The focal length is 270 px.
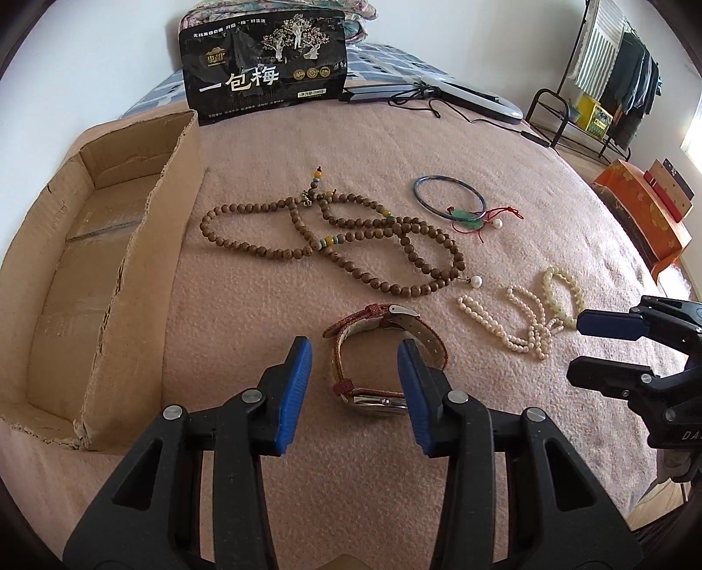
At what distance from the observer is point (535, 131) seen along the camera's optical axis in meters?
1.385

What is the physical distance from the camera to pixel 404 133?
0.302 metres

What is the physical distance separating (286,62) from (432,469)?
1.480 ft

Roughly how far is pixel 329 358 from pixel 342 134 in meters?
0.252

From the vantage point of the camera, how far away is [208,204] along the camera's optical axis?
196 millimetres

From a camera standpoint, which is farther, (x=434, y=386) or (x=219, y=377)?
(x=219, y=377)

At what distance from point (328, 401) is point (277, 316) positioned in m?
0.056

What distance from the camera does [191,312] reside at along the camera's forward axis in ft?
0.470

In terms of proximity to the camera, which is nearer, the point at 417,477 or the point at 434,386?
the point at 434,386

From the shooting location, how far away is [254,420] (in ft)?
0.227

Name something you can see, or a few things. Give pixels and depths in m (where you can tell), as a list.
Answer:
- blue bangle [447,197]
- red-strap wristwatch [373,350]: 0.144 m

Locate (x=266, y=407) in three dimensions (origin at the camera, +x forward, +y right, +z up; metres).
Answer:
(0.074, -0.026, -0.041)

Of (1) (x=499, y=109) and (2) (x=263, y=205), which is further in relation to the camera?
(1) (x=499, y=109)

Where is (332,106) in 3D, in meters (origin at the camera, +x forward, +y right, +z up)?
(0.337, -0.028, 0.247)

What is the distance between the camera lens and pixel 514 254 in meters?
0.201

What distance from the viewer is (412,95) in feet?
1.269

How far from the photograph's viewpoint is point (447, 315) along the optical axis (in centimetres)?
16.1

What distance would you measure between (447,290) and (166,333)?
0.182m
